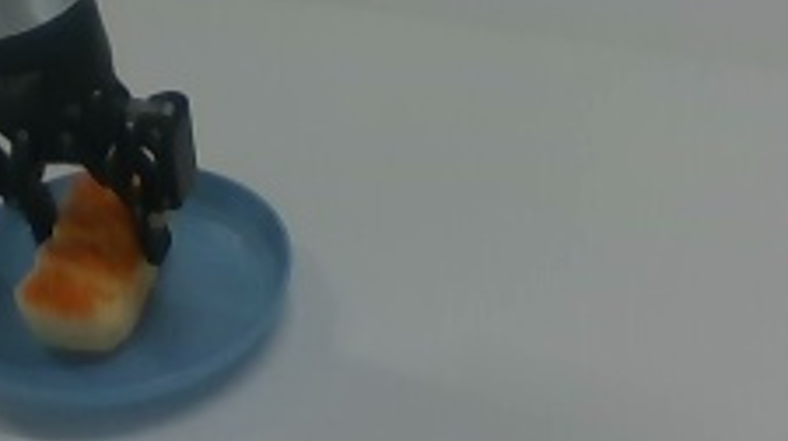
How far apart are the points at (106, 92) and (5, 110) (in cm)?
5.2
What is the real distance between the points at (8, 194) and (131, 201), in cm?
7.3
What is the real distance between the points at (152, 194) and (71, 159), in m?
0.045
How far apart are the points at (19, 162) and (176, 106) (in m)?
0.094
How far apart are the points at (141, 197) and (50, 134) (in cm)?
5.7
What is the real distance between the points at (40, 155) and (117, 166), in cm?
4.3
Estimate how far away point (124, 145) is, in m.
1.106
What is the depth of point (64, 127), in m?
1.073
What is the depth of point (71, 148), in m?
1.078
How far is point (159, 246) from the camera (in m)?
1.124
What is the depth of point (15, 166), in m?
1.105
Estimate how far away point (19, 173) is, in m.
1.108
